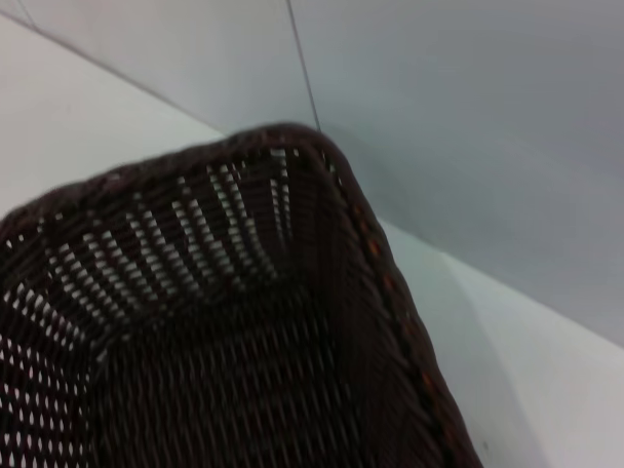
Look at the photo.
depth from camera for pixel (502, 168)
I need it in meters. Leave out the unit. 0.362
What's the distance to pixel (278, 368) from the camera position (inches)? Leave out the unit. 17.4
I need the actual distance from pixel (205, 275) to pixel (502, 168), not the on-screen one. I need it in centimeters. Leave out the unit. 23.0
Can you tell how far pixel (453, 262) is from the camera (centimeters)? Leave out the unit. 48.6
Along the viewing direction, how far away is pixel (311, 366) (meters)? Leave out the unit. 0.439
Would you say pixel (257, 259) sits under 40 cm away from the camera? No
